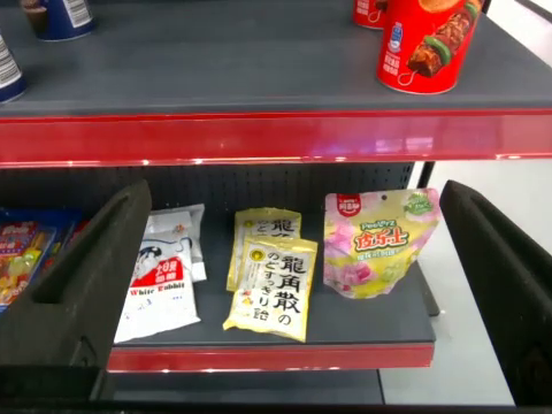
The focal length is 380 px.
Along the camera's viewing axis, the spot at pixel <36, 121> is twenty-nine centimetres out.
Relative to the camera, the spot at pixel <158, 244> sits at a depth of sixty-eight centimetres.
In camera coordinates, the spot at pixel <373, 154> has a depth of thirty-one centimetres.
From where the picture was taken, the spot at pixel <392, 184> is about seventy-nine centimetres away.
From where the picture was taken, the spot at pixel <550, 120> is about thirty-one centimetres away.
